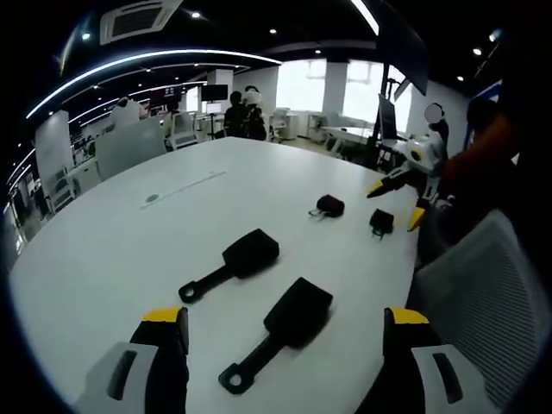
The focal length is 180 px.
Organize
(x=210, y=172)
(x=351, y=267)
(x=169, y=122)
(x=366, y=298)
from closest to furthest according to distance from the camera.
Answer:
(x=366, y=298) < (x=351, y=267) < (x=210, y=172) < (x=169, y=122)

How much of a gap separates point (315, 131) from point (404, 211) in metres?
4.248

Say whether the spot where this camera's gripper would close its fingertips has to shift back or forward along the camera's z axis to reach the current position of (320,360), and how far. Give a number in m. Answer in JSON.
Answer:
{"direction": "forward", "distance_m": 0.037}

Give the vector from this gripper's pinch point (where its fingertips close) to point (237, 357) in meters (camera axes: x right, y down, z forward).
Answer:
(-0.054, 0.089, 0.035)

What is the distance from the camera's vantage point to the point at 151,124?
75.3 cm

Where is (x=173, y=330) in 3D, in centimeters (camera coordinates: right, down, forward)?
(-5.3, 5.3, 6.3)

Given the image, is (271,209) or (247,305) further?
(271,209)

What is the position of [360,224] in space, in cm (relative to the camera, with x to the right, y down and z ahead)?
(15.6, 0.9, 35.3)

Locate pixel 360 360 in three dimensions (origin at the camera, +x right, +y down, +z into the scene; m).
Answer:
(0.084, 0.157, 0.148)

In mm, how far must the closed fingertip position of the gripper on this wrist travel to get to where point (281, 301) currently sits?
80

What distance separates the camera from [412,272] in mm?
249

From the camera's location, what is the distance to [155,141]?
0.803m

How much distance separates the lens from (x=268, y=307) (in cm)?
20.7

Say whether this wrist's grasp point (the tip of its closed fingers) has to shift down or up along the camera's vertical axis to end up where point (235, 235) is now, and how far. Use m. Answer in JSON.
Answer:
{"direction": "up", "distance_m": 0.032}

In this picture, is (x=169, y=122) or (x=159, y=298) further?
(x=169, y=122)

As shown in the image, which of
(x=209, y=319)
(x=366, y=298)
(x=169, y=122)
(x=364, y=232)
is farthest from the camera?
(x=169, y=122)

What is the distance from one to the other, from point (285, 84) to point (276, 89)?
1.112 ft

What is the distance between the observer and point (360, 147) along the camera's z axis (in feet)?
6.908

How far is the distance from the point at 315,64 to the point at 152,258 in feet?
17.326

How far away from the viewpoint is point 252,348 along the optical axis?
0.162 metres

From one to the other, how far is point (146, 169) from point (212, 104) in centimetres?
317.4

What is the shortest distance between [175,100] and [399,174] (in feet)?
11.097

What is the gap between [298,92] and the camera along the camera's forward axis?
13.433 feet

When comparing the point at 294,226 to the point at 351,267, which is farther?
the point at 294,226

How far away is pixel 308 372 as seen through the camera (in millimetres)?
141

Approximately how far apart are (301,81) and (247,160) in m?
4.838

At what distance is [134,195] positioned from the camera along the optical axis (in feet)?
1.392
